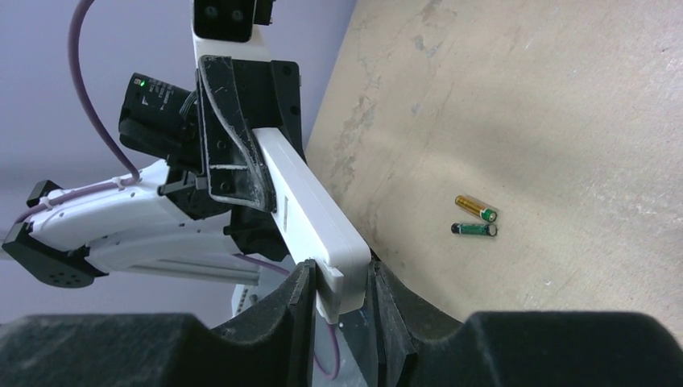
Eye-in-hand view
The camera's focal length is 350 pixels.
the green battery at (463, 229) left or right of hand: Right.
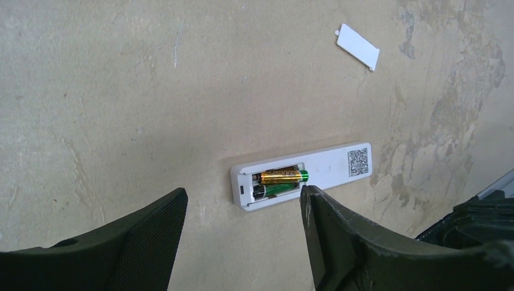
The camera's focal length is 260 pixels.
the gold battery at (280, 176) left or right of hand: Right.
